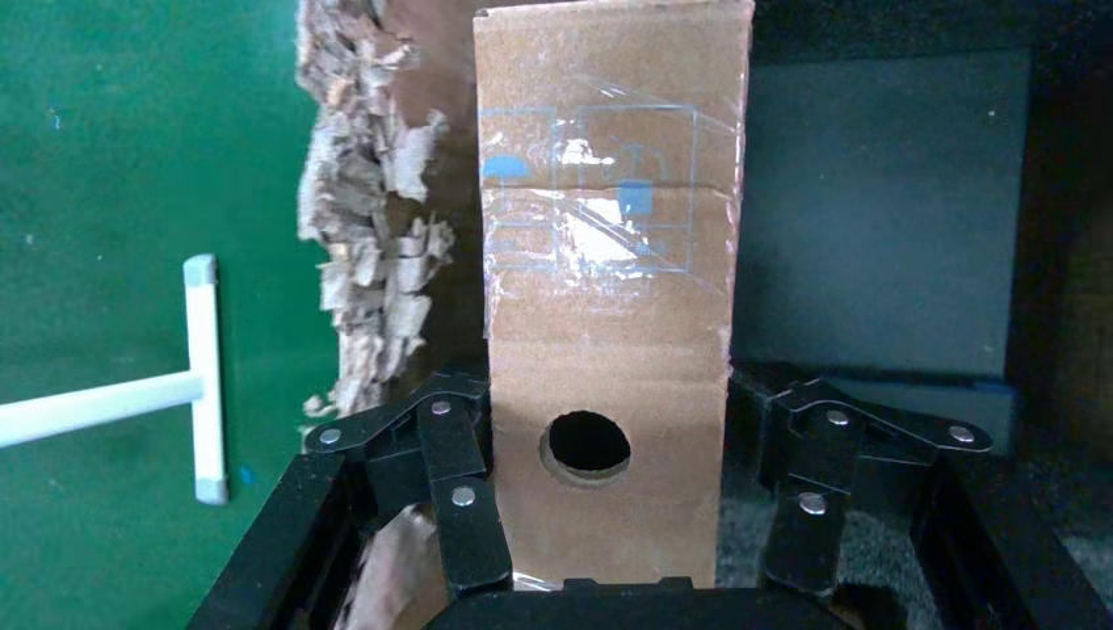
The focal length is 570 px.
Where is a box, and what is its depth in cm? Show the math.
Position in the image: (612, 75)
Opposite edges: (486, 293), (731, 293)
Span in pixels = 731 − 486 = 245 px
Real span ≈ 5.3 cm
Depth = focal length × real span ÷ span in pixels = 570 × 5.3 ÷ 245 = 12.3 cm
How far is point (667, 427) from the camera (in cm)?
12.7
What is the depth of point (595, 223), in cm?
12.1
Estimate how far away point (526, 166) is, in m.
0.120
